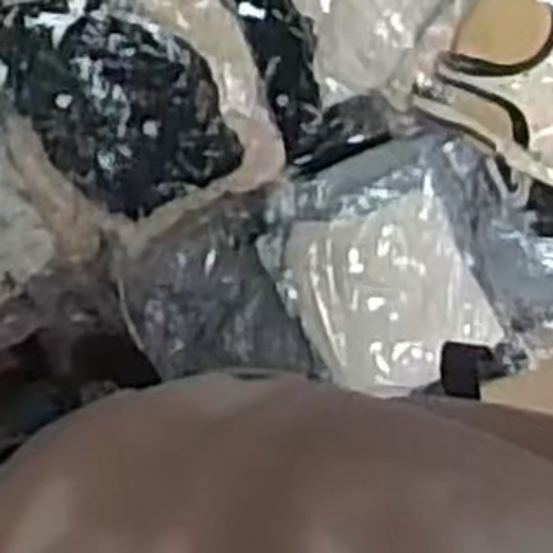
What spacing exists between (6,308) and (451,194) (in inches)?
19.29

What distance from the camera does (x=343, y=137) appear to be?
1.39m

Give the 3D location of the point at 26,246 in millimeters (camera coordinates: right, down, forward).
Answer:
(-254, -32, 1278)

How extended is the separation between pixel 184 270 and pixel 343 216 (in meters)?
0.18

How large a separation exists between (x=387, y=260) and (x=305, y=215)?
104 millimetres

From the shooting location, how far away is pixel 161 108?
1.21 metres

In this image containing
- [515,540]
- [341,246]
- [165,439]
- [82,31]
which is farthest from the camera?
[341,246]

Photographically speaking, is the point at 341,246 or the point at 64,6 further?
the point at 341,246

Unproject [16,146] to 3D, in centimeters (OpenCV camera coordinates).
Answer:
(-26.8, -13.5, 128.7)

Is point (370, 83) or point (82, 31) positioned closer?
point (82, 31)

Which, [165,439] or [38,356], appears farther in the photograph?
[38,356]

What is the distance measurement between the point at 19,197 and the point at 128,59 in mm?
194

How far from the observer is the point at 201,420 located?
0.46 m

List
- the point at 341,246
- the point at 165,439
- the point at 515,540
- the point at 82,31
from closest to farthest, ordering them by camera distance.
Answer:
1. the point at 515,540
2. the point at 165,439
3. the point at 82,31
4. the point at 341,246

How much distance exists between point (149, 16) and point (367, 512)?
954mm

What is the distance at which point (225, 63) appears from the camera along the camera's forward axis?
1.28 metres

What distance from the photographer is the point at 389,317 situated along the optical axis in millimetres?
1339

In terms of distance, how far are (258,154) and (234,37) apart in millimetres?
130

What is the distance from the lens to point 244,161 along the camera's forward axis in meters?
1.28

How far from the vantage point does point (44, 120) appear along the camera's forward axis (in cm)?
120.4

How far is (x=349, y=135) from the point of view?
139.1 centimetres

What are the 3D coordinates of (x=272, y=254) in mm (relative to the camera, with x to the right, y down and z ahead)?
(-5, -24, 1370)

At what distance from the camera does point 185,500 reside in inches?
14.75
